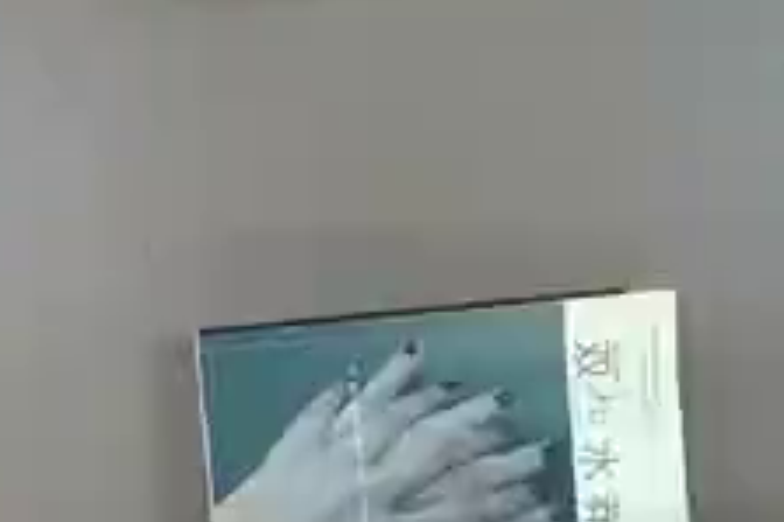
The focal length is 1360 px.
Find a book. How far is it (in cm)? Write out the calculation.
Location: (446, 488)
Opposite edges: (212, 517), (682, 474)
Apparent size = sqrt((682 - 212)^2 + (517 - 474)^2) = 472 px
Physical size: about 20.8 cm
Distance = focal length * physical size / apparent size = 1360 * 20.8 / 472 = 59.9 cm
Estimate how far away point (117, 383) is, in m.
0.613
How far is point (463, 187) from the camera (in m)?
0.599
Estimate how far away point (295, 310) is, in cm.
60.8
